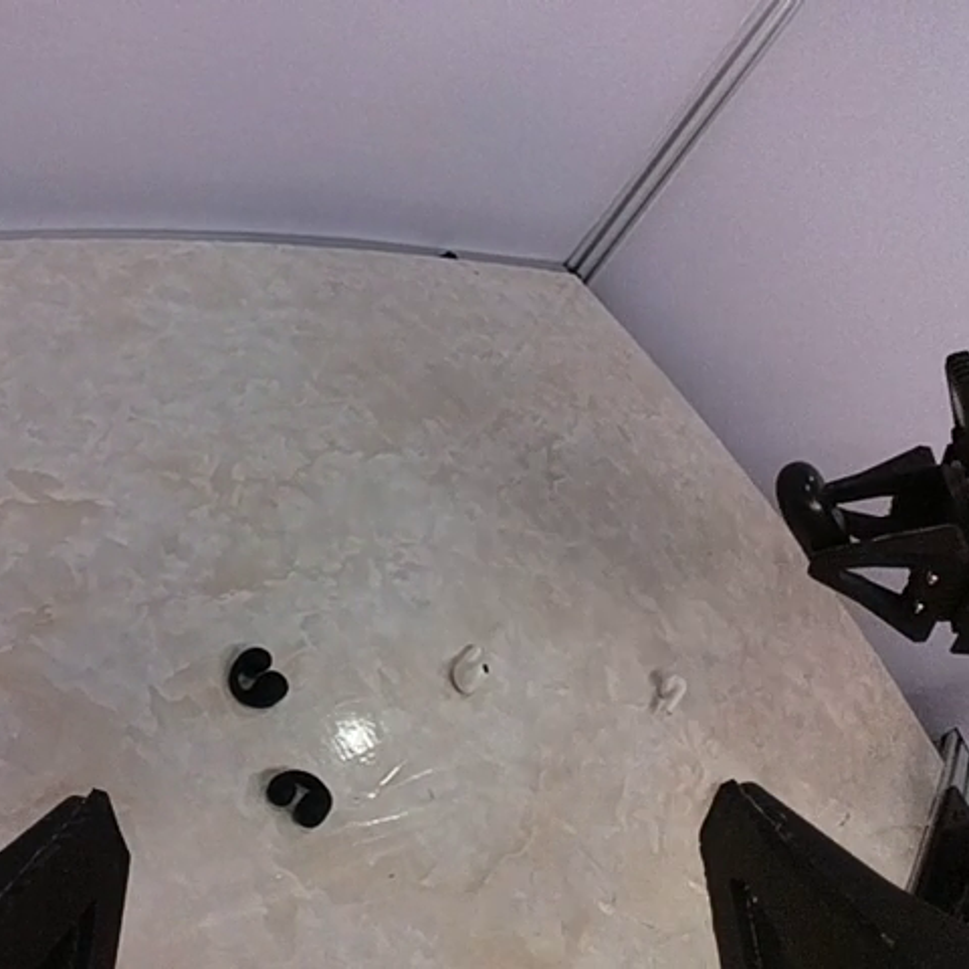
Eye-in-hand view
Operator: Can you see if the tiny black earbud at (259, 687) is left of the fingertips? Return a boolean.
Robot: true
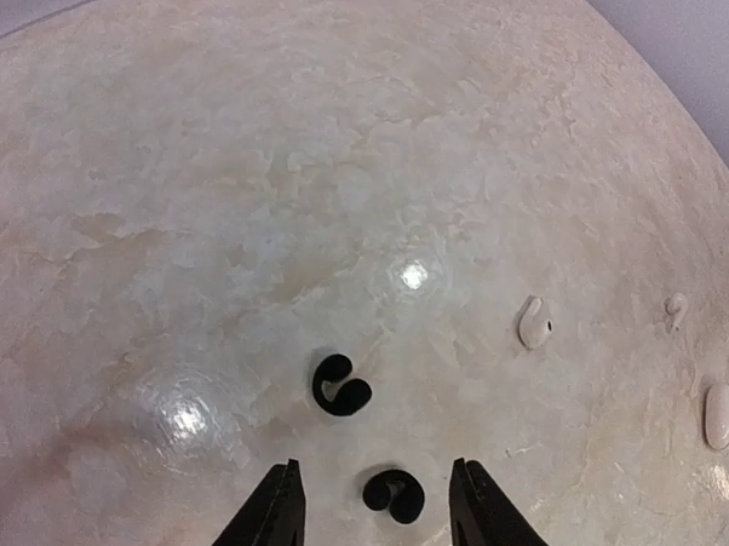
Operator: Can you see if the tiny black earbud at (336, 368) is left of the fingertips? Return a boolean.
Robot: true
